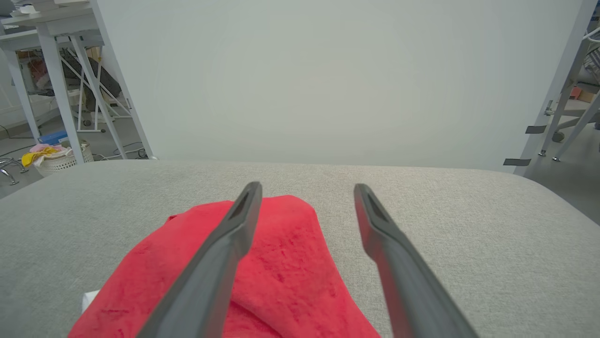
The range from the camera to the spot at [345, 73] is 57.8 centimeters.
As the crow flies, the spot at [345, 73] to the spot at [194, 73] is 42.9 centimeters.
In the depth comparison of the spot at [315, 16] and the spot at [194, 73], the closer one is the spot at [315, 16].
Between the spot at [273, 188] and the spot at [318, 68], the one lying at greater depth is the spot at [318, 68].
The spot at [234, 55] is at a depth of 61.0 centimeters.
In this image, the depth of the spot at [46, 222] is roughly 33.3 centimeters.
